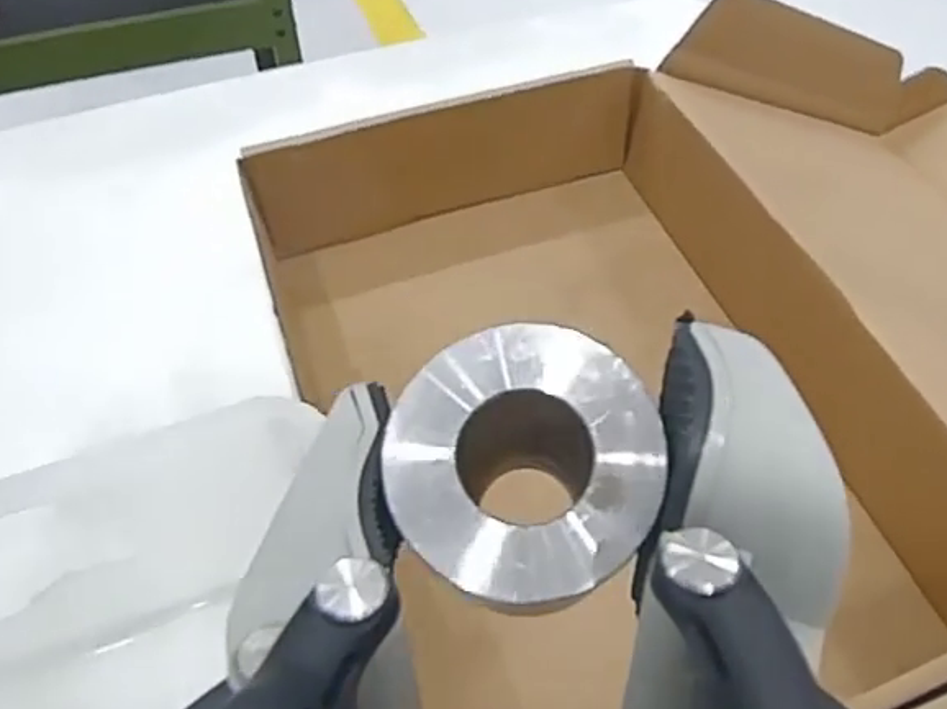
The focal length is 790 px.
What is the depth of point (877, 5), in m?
1.857
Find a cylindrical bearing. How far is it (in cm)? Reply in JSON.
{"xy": [503, 375], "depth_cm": 11.7}
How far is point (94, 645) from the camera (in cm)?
29.8
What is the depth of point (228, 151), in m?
0.474
